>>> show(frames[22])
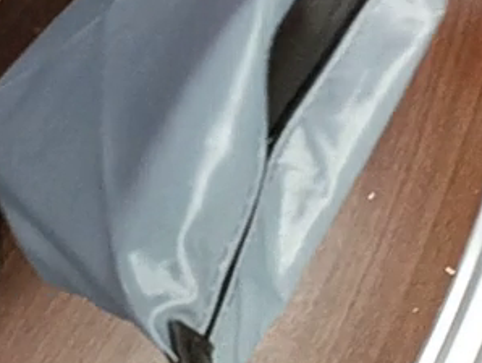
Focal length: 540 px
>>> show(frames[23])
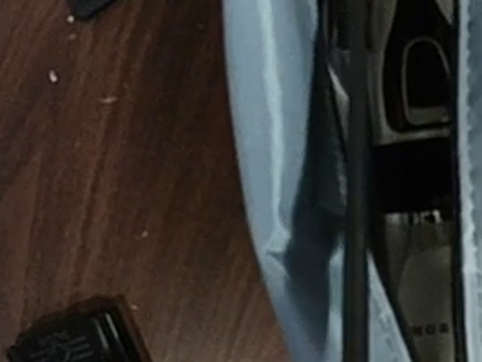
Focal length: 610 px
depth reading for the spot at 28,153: 22 centimetres
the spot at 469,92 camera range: 11 centimetres
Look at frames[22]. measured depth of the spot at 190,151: 10 centimetres
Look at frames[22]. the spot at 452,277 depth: 29 centimetres
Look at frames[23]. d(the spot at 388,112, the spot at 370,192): 2 centimetres
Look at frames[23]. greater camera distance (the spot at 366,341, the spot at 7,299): the spot at 7,299
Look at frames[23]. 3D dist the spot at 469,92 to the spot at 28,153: 16 centimetres
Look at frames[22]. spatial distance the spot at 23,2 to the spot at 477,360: 31 centimetres
